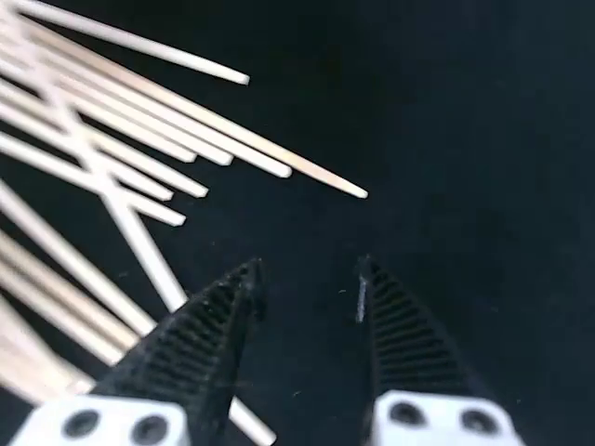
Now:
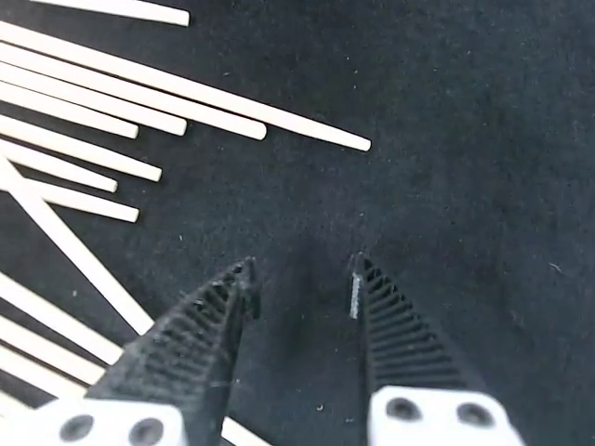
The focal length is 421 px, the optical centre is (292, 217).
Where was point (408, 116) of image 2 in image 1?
[399, 176]
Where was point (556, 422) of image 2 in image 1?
hidden
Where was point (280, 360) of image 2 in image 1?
[276, 349]
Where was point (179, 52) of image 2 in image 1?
[235, 103]
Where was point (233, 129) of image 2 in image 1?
[266, 167]
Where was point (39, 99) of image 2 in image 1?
[125, 123]
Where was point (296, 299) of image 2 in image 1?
[295, 304]
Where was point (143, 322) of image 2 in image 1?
[176, 304]
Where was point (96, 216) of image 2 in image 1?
[153, 216]
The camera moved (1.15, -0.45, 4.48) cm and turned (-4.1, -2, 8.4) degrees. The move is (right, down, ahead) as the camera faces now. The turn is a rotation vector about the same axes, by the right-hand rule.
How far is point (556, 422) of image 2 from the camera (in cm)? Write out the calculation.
Match in image 1: hidden, so can't triangulate
Depth ≈ 16.4 cm
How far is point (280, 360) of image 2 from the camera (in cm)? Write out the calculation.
Match in image 1: (276, 349)
Lens distortion: small
Corrected for the turn = (276, 349) rotated by (4.1, 2, -8.4) degrees = (308, 317)
Disparity in y = 317 - 360 = -43 px
Pixels from centre = 317 - 217 = 100 px
Depth = (focal length · move down - pixels from centre · move ahead) / disparity = (421 · (-0.45) - 100 · 4.48) / (-43) = (-189.45 - 448) / (-43) = -637.45 / (-43) = 14.8 cm
